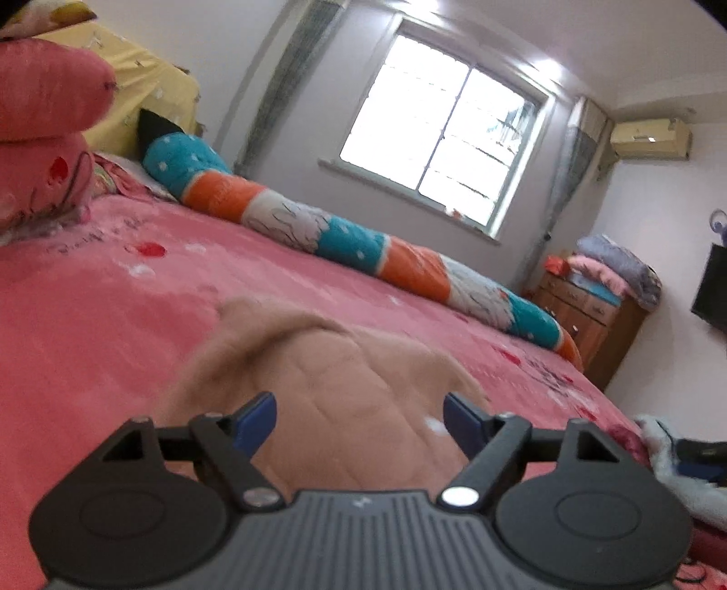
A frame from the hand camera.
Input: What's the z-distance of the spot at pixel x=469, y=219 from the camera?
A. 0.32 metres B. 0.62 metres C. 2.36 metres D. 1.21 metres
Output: C.
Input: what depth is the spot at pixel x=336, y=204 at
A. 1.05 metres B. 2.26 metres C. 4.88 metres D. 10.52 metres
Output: B.
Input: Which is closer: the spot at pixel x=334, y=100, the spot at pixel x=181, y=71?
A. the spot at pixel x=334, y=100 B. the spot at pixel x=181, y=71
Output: B.
